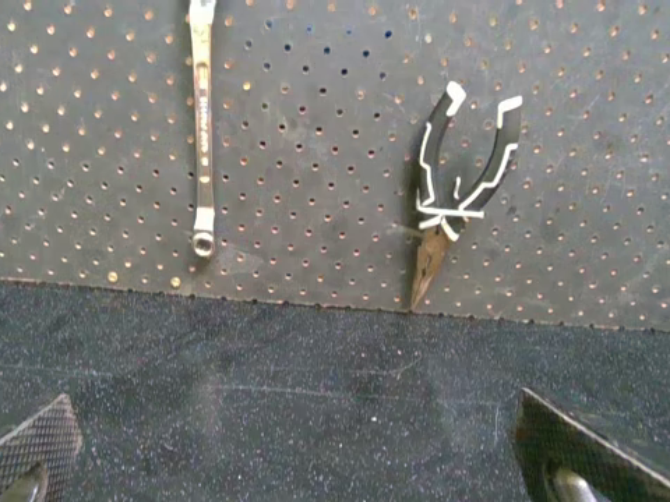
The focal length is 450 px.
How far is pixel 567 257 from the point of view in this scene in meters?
0.376

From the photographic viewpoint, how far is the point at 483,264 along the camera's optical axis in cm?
37.4

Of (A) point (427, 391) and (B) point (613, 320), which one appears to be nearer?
(A) point (427, 391)

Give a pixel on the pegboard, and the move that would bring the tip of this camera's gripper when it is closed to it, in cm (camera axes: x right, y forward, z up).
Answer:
[30, 140], offset (-21.0, 20.7, 11.7)

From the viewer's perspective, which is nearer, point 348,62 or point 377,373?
point 348,62

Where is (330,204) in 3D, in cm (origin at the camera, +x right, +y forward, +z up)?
(-0.5, 34.2, 3.5)

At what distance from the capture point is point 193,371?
29.9cm

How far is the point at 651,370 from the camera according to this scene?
36.8 cm

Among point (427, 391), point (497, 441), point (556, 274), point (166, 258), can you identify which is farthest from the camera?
point (556, 274)

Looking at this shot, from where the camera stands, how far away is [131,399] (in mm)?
270

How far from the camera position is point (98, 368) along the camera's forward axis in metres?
0.287

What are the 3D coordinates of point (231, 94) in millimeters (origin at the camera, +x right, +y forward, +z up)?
(-71, 303, 107)

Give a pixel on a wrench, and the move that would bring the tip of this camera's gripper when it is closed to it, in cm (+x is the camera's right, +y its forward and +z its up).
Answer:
(205, 140), offset (-7.9, 21.1, 11.3)

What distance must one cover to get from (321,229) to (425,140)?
0.099 m

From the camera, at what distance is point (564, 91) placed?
0.320m

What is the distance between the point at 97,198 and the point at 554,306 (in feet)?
1.238

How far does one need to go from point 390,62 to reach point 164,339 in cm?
24.9

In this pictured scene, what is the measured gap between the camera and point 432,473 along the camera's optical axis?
0.857ft

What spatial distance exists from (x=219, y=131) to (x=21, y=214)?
6.77 inches
